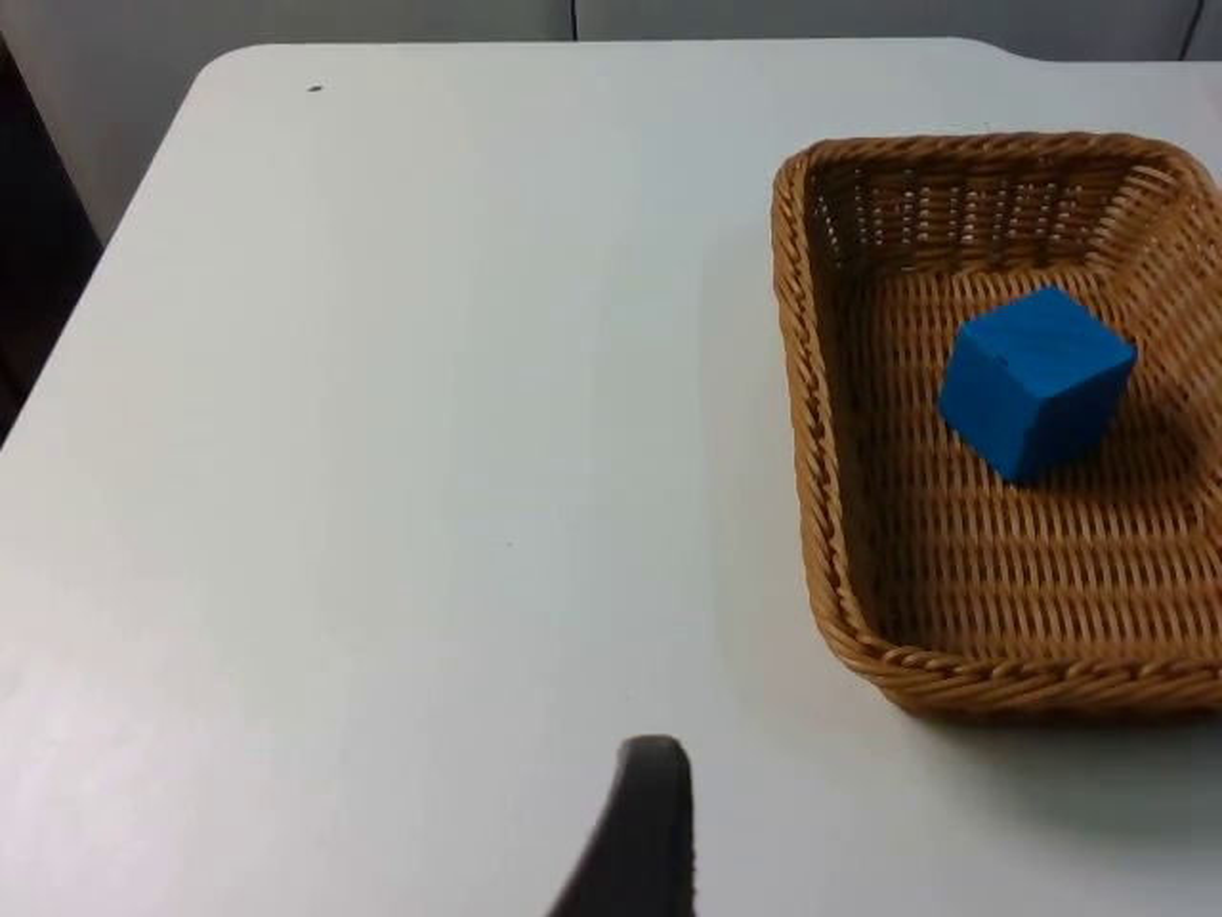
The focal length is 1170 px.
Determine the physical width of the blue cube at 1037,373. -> Looks like 7.6 centimeters.
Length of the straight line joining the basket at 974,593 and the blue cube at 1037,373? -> Around 8.9 centimeters.
